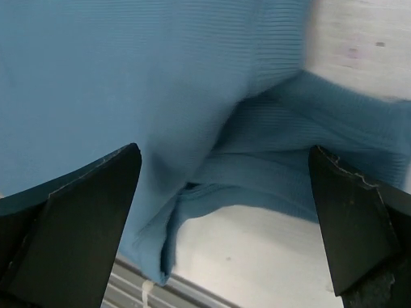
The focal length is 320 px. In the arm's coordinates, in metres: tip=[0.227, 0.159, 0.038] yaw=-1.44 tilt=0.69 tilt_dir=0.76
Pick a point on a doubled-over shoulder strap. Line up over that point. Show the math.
Doubled-over shoulder strap: pixel (325, 138)
Where the gripper would land: (238, 141)
Gap right in the image ≈ 0.043 m
Gap up in the image ≈ 0.010 m
Image right, in the arm's axes = (cos(yaw), sin(yaw)) = (cos(-1.44), sin(-1.44)) = (0.130, -0.991)
Image up, in the arm's axes = (-sin(yaw), cos(yaw)) = (0.991, 0.130)
Move = gap right × image right + gap up × image up = 0.043 × (0.130, -0.991) + 0.010 × (0.991, 0.130) = (0.015, -0.041) m
Goal = tip + move = (0.227, 0.159) + (0.015, -0.041) = (0.242, 0.118) m
Distance to move = √(0.015² + (-0.041)²) = 0.044 m
Lined up already (within 0.02 m)? 0.044 ≥ 0.02, so no
